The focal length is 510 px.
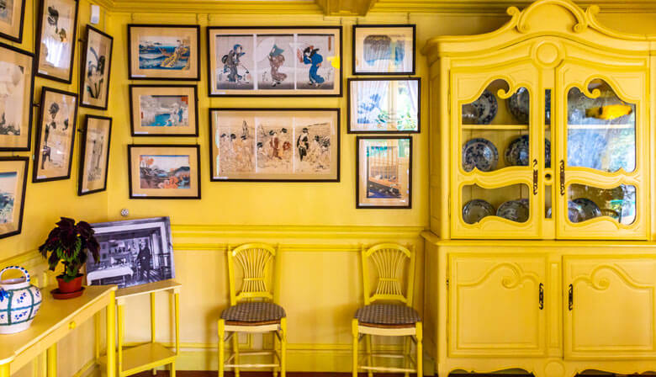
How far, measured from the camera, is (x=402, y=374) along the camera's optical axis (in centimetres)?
389

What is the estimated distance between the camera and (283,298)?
12.9ft

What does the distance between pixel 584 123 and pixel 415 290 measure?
5.51 feet

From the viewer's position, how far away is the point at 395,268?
151 inches

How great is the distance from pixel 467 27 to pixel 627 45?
107 centimetres

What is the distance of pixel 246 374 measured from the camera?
3811 millimetres

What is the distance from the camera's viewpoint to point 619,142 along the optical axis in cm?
346

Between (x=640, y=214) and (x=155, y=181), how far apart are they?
11.3 feet

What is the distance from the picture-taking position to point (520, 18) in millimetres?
3361

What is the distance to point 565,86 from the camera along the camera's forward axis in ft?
11.2

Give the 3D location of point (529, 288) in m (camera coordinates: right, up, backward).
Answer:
(1.35, -0.67, -3.44)

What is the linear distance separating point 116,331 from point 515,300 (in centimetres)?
292

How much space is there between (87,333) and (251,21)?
2.53m

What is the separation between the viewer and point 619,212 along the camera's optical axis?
11.4 feet

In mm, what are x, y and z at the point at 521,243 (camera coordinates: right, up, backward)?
(1283, -366, -3404)

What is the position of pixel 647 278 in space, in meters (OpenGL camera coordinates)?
(2.12, -0.60, -3.41)

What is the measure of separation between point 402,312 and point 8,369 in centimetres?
237

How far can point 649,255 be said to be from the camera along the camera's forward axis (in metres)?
3.39
